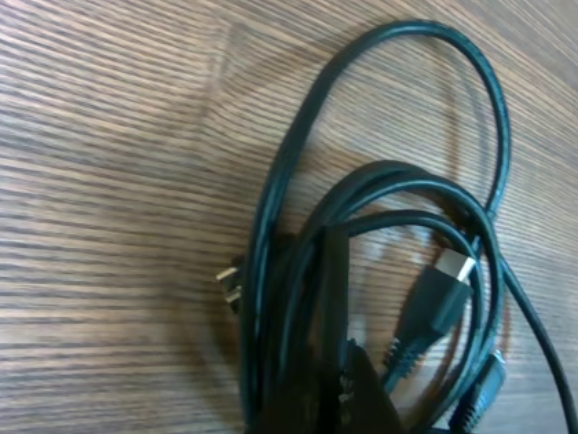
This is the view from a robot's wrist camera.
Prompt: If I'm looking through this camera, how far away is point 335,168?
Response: About 15.3 cm

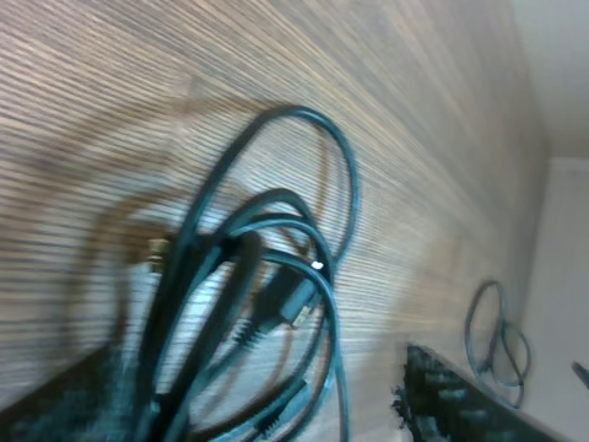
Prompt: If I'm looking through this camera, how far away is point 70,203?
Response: About 11.9 cm

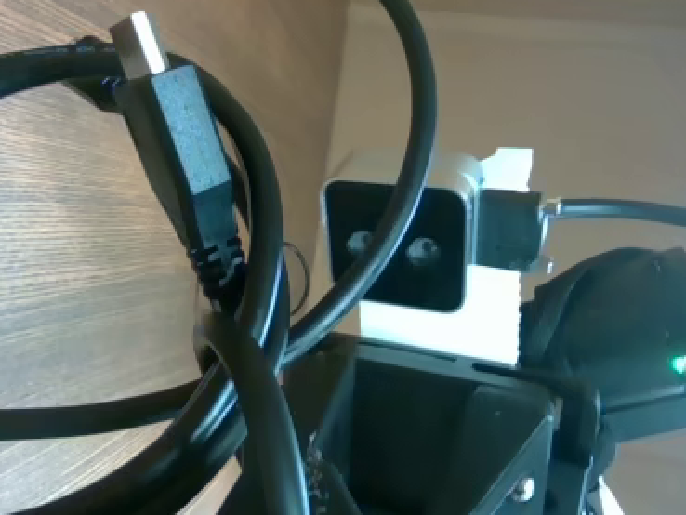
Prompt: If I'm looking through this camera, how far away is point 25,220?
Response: About 29.3 cm

